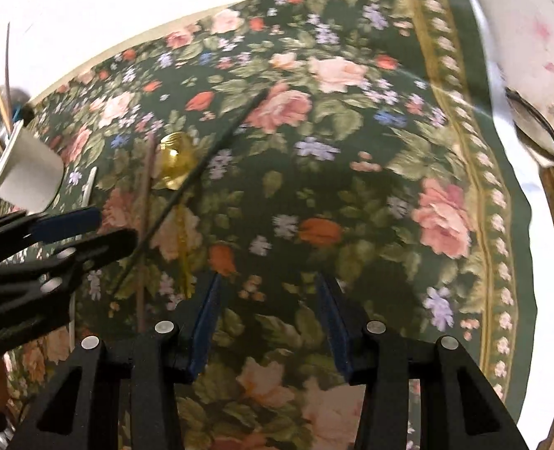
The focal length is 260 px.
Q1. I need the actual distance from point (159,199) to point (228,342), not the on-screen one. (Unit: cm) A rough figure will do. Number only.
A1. 12

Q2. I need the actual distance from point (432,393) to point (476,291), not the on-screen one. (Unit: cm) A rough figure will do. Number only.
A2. 12

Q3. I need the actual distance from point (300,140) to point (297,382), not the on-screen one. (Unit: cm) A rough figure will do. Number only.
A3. 16

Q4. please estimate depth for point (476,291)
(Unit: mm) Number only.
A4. 130

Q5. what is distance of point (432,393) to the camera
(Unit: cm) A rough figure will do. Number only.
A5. 5

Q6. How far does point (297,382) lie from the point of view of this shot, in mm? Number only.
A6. 131

